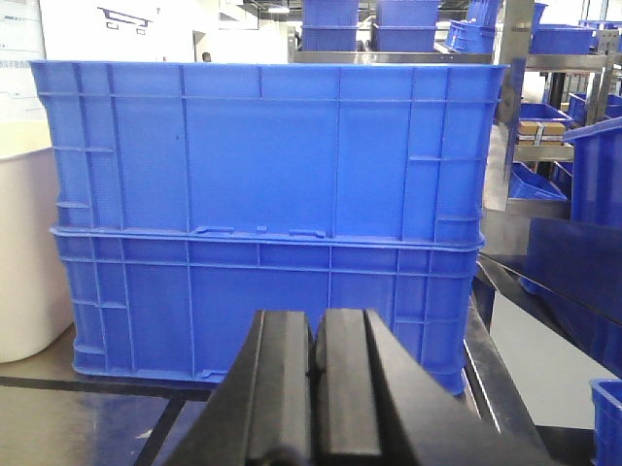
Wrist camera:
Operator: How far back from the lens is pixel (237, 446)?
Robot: 7.1 centimetres
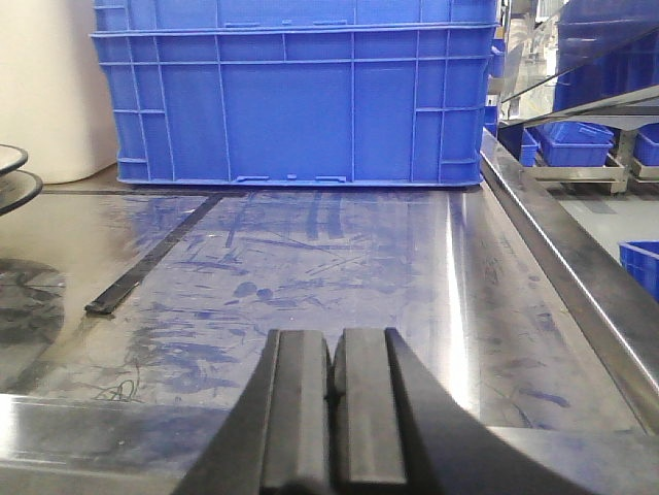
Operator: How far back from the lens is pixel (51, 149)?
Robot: 59.2 centimetres
